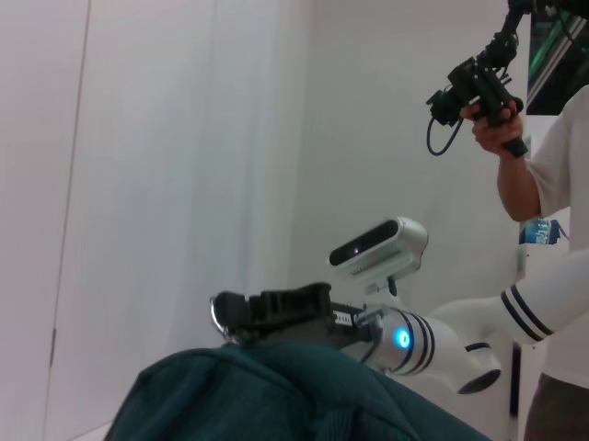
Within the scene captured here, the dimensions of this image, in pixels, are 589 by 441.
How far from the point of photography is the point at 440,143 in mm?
1739

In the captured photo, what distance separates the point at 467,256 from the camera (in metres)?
1.707

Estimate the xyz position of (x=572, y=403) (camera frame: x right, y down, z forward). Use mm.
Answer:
(511, 326, 1018)

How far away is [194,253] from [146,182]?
8.98 inches

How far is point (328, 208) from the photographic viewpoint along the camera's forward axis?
5.826 ft

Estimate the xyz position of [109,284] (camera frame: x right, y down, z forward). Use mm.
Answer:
(-244, 83, 769)

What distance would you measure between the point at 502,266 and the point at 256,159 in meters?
0.846

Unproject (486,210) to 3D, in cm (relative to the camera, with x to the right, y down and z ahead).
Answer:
(59.9, -3.8, 170.9)

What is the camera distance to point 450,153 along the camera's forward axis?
68.23 inches

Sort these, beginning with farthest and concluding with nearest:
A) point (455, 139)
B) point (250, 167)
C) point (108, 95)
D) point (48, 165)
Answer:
point (455, 139)
point (250, 167)
point (108, 95)
point (48, 165)

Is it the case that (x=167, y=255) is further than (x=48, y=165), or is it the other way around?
(x=167, y=255)

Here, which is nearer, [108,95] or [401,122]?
[108,95]

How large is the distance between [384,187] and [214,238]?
0.782 metres

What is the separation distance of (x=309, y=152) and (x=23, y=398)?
1.294m

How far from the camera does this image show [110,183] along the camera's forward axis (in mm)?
754

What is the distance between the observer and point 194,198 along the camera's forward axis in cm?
101.8

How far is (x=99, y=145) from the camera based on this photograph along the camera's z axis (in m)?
0.725

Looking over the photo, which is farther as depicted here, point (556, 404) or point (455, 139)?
point (455, 139)

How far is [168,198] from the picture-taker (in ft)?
3.018

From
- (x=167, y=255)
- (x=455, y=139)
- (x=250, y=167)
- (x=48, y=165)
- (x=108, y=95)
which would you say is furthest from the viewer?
(x=455, y=139)

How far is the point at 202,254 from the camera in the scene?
1.076 meters

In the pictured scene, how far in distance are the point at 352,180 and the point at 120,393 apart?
1117 mm

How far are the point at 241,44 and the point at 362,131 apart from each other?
0.675m
